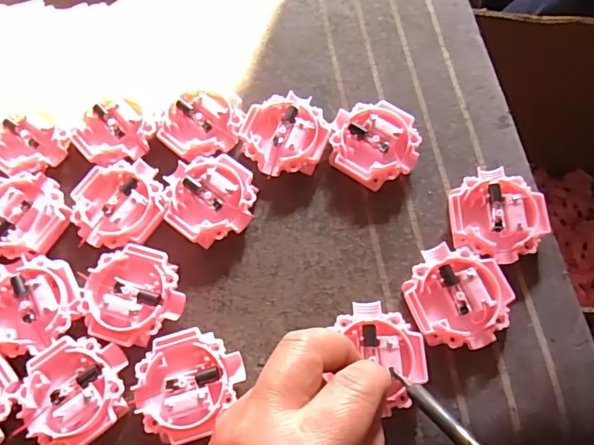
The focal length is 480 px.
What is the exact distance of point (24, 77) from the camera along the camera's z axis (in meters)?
0.321

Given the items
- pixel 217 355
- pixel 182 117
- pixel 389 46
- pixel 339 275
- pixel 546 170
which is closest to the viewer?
pixel 217 355

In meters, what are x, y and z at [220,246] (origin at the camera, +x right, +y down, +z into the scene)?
(-0.045, 0.014, 0.284)

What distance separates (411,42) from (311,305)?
0.195 metres

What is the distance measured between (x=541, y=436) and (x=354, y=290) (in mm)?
119

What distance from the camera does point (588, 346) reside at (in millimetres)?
256

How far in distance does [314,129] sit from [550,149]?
0.755m

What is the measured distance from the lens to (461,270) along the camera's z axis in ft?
0.853

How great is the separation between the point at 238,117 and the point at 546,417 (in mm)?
238

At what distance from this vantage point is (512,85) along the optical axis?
35.46 inches

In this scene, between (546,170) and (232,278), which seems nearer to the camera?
(232,278)

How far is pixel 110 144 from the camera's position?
0.980 ft

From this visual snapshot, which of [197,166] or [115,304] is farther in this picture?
[197,166]

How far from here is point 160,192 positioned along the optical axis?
283 mm

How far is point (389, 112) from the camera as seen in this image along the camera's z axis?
0.970 ft

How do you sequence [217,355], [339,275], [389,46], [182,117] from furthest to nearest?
[389,46] > [182,117] > [339,275] > [217,355]

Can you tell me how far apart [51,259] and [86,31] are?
0.556 ft

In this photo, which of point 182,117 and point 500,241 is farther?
point 182,117

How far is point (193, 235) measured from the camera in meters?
0.275

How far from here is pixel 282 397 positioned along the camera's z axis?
19.3 centimetres

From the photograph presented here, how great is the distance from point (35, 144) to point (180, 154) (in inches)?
3.64

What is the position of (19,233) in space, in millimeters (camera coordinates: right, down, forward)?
(-160, 6, 279)

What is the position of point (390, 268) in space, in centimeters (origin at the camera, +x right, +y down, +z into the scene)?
(5.3, 2.6, 27.6)
